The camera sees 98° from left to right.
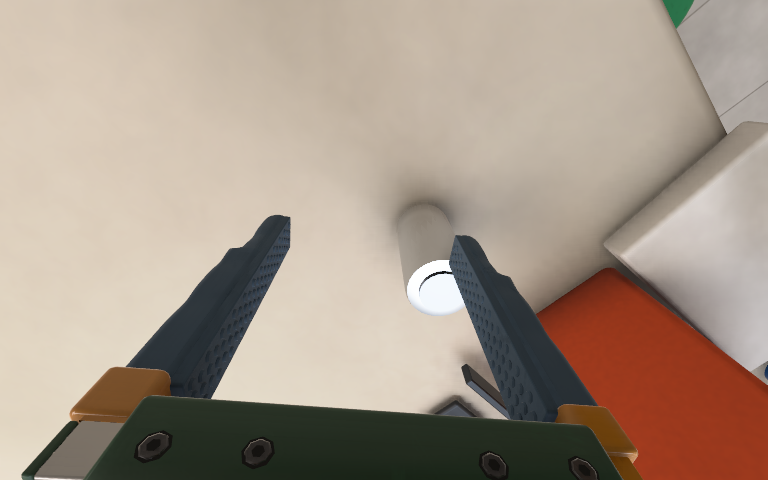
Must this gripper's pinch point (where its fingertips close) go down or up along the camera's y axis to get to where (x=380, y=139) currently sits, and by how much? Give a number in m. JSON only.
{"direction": "up", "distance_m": 0.076}

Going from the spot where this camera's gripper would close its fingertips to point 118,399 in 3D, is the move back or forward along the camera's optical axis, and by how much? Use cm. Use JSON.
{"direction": "back", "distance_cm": 10.5}

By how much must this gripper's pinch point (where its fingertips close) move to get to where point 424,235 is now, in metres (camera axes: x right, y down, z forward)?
(0.033, -0.003, 0.055)

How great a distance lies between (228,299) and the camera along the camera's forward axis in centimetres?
9.9

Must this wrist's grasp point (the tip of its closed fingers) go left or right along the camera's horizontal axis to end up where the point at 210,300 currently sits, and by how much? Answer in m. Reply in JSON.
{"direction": "left", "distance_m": 0.044}

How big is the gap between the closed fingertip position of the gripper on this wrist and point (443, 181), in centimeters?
12.0

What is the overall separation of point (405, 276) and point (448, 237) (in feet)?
0.134

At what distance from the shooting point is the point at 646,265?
269 millimetres

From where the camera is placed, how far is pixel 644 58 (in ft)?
0.760

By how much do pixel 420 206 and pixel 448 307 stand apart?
0.303ft

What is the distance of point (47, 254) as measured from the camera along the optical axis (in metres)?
0.284

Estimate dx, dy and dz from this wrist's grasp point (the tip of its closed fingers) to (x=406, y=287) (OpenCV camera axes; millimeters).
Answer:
(20, 29, 36)

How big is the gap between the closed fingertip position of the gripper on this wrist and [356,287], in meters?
0.145

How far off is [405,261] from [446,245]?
0.094 feet

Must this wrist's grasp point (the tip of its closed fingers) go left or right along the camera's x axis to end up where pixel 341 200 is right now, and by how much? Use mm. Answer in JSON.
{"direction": "left", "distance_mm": 29}

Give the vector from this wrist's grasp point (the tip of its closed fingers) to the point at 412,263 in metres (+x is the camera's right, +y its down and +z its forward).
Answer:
(0.023, 0.014, 0.037)

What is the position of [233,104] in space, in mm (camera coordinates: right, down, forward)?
(-107, -97, 238)

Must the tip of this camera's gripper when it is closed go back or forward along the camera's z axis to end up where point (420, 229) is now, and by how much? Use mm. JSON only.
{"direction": "forward", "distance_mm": 65}

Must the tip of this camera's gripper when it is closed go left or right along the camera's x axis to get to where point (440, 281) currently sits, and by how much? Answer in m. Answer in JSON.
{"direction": "right", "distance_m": 0.039}

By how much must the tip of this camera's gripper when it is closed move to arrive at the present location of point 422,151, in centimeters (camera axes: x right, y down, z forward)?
(3.5, -6.8, 8.7)
